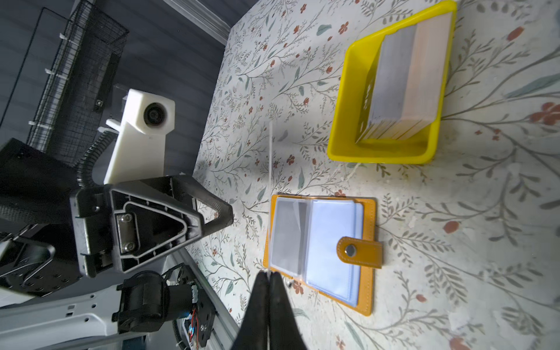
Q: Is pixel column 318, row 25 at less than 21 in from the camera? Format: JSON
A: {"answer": true}
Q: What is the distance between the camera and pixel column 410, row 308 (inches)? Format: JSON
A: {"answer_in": 6.5}
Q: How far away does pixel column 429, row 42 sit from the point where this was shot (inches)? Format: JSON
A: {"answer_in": 6.3}
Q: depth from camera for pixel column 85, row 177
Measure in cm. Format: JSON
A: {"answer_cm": 16.9}
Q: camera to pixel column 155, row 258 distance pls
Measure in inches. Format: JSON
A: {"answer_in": 5.7}
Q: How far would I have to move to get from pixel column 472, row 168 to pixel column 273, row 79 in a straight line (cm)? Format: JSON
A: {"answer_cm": 35.1}
